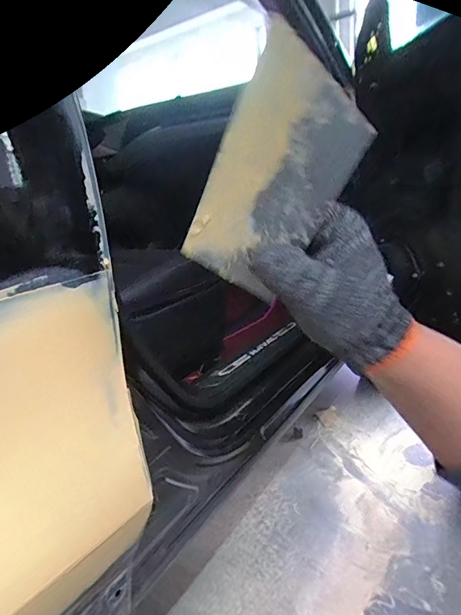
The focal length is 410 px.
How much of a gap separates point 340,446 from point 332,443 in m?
0.033

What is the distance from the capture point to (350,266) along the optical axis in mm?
244

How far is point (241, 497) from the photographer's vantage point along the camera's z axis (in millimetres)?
1170

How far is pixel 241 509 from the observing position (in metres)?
1.130

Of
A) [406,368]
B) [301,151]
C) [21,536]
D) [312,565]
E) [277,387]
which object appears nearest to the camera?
[301,151]

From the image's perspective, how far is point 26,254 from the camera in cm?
29.5

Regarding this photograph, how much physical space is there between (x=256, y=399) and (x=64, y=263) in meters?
0.606

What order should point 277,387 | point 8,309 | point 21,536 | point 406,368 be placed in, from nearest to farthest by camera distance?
point 406,368, point 8,309, point 21,536, point 277,387

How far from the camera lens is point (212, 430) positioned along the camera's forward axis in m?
0.728

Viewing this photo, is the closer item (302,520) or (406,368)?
(406,368)

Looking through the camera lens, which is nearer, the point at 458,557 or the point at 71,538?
the point at 71,538

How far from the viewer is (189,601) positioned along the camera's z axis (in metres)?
0.896

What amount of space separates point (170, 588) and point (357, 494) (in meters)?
0.552

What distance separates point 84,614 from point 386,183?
2.668 feet

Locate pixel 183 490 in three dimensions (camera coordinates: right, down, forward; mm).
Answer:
(-71, 277, 621)

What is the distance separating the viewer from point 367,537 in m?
1.014

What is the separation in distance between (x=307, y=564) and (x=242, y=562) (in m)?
0.151

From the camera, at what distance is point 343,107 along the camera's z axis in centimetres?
21.4

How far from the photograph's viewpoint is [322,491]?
3.815 ft

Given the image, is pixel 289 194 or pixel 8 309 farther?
pixel 8 309

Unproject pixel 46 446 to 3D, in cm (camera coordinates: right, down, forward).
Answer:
(-16.2, 12.2, 36.0)

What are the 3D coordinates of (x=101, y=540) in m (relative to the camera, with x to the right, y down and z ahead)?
(-0.125, 0.225, 0.396)

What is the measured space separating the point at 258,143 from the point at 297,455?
1245 millimetres
